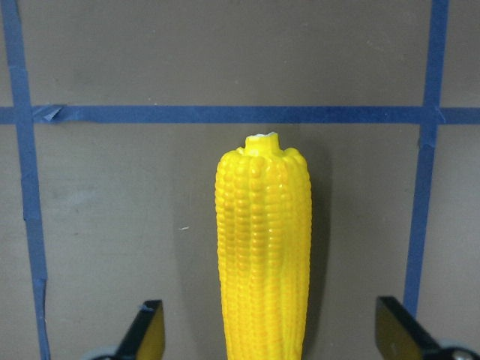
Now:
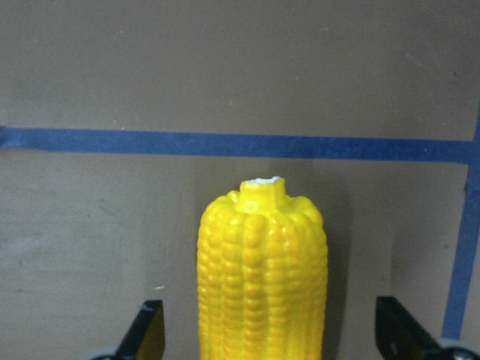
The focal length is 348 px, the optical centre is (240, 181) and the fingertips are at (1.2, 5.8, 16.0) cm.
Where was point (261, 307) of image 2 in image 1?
[263, 221]
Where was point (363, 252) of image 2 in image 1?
[341, 195]
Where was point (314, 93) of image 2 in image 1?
[299, 73]
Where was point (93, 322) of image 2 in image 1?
[133, 258]
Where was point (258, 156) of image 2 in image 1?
[258, 122]
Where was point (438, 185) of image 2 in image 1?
[397, 141]
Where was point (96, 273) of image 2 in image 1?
[136, 217]
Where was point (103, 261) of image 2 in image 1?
[141, 208]
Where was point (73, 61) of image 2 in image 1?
[117, 54]
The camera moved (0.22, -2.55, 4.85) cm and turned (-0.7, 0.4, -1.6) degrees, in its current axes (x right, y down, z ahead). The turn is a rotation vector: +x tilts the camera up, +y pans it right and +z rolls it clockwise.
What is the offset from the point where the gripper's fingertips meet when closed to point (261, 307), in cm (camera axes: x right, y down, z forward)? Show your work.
Same point in image 1: (263, 221)
Lens distortion: small
Corrected for the turn = (263, 221) rotated by (0.7, -0.4, 1.6) degrees = (259, 217)
Shift in y = 217 - 307 = -90 px
Pixels from centre = 217 - 181 = 36 px
Depth = (focal length * move down - pixels from centre * move ahead) / shift = (348 * (-2.55) - 36 * 4.85) / (-90) = (-887.4 - 174.6) / (-90) = -1062 / (-90) = 11.8 cm
Right of the camera = (x - centre x) * depth / focal length = (261 - 240) * 11.8 / 348 = 0.7 cm
Down from the camera = (y - centre y) * depth / focal length = (307 - 181) * 11.8 / 348 = 4.3 cm
Offset = (right, down, depth) - fingertips = (0.7, 4.3, 11.8) - (1.2, 5.8, 16.0) = (-0.5, -1.5, -4.2) cm
If I closed now, would that point be between the fingertips? no
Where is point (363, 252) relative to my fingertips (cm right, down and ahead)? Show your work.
Same point in image 1: (341, 195)
Lens distortion: small
Corrected for the turn = (341, 195) rotated by (0.7, -0.4, 1.6) degrees = (338, 193)
Shift in y = 193 - 252 = -59 px
Pixels from centre = 193 - 181 = 12 px
Depth = (focal length * move down - pixels from centre * move ahead) / shift = (348 * (-2.55) - 12 * 4.85) / (-59) = (-887.4 - 58.2) / (-59) = -945.6 / (-59) = 16.0 cm
Right of the camera = (x - centre x) * depth / focal length = (363 - 240) * 16.0 / 348 = 5.7 cm
Down from the camera = (y - centre y) * depth / focal length = (252 - 181) * 16.0 / 348 = 3.3 cm
Offset = (right, down, depth) - fingertips = (5.7, 3.3, 16.0) - (1.2, 5.8, 16.0) = (4.5, -2.5, 0.0) cm
If I closed now, would that point be between the fingertips? no
